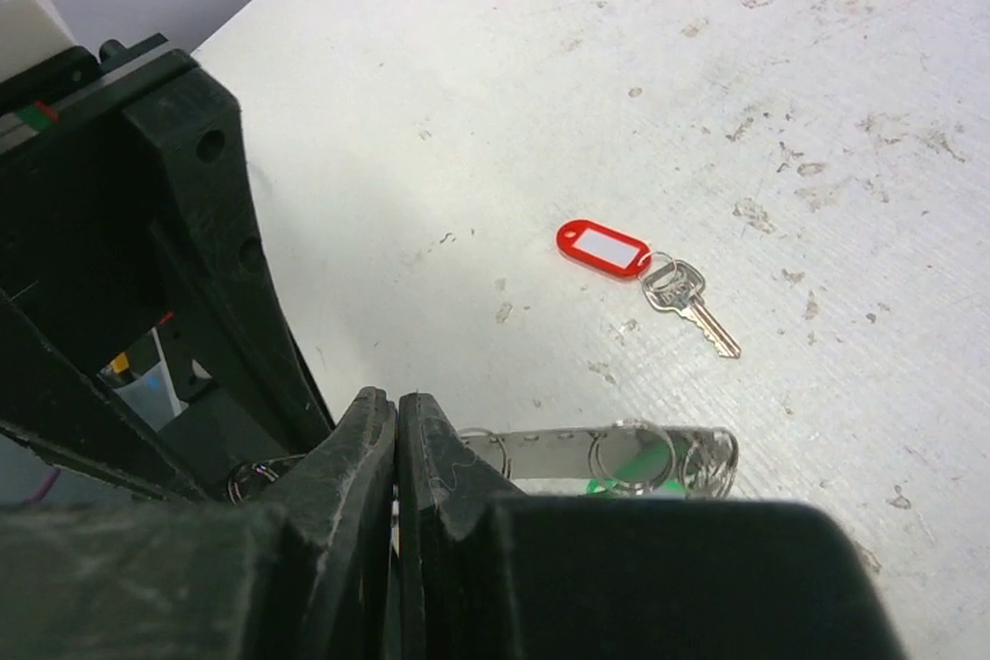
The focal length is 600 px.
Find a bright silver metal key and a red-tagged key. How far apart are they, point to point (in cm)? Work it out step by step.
Bright silver metal key: at (673, 285), depth ≈ 27.5 cm
Red-tagged key: at (593, 244), depth ≈ 29.9 cm
Offset across the image ≈ 3.7 cm
Depth offset = 29.9 − 27.5 = 2.4 cm
Total distance = √(offset across the image² + depth offset²) = √(3.7² + 2.4²) = 4.4 cm
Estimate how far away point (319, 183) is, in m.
0.408
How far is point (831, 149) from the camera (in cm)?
26.9
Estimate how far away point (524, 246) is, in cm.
31.8
